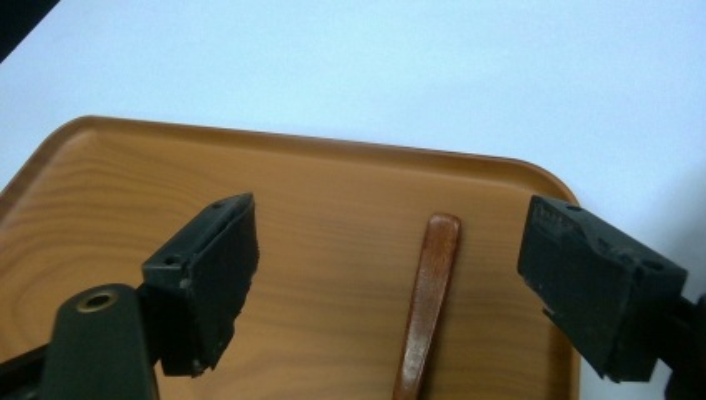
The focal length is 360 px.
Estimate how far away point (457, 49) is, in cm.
24.4
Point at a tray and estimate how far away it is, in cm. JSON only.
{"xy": [120, 177], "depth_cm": 26.2}
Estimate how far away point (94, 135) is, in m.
0.30
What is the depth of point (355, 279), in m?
0.18
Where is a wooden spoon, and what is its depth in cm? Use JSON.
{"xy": [440, 245], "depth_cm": 17.3}
